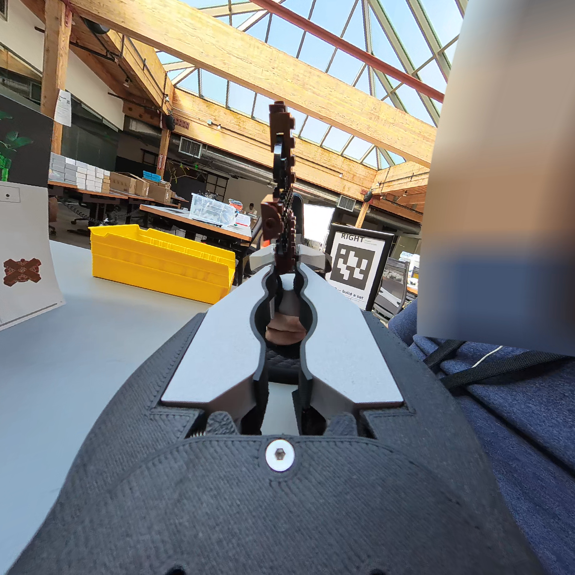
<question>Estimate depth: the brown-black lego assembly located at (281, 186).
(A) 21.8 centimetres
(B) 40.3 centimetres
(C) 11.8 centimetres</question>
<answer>(C)</answer>
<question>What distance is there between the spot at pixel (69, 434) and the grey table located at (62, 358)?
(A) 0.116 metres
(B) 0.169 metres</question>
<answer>(A)</answer>
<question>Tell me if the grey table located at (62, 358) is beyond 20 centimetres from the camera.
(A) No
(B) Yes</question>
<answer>(B)</answer>
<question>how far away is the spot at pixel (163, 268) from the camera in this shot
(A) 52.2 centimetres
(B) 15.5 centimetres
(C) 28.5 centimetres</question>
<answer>(A)</answer>
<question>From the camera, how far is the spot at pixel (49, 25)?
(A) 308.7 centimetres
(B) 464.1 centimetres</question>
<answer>(A)</answer>
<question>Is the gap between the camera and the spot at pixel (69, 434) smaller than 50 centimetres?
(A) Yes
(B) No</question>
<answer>(A)</answer>
